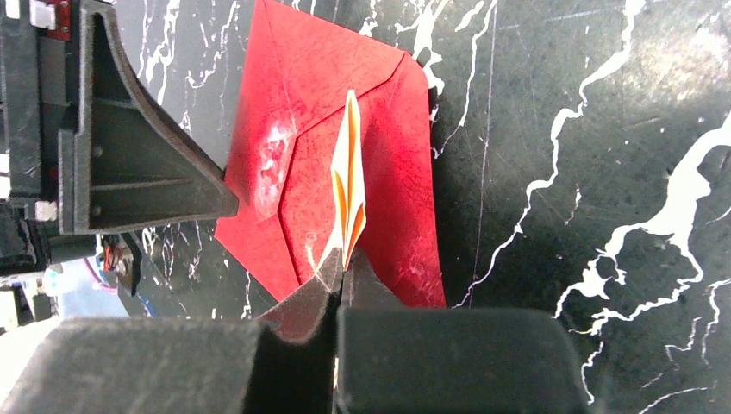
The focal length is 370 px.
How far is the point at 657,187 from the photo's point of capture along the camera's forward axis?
107mm

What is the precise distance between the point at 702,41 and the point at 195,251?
324 millimetres

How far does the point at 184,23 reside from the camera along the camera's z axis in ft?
0.869

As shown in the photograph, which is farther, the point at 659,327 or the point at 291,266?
the point at 291,266

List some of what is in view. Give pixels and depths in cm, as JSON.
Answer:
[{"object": "envelope", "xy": [301, 78], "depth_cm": 19.1}, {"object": "letter", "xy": [349, 190], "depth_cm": 13.5}]

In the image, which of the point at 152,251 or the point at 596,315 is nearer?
the point at 596,315

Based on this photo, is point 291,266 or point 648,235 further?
point 291,266

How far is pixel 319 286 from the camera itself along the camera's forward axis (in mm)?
100

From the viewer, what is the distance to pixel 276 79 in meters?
0.205

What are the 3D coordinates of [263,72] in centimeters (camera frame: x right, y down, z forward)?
(-5.8, -7.8, 21.2)

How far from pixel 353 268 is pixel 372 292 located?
23 mm

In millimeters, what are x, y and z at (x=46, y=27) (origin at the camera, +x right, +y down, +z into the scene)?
(-123, -70, 142)

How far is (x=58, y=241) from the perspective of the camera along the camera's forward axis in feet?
1.361

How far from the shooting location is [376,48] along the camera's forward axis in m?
0.160

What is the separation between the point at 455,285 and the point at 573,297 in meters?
0.044

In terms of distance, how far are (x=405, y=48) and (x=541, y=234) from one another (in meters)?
0.090

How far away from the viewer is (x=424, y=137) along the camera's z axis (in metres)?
0.152

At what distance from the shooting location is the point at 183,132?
0.756ft
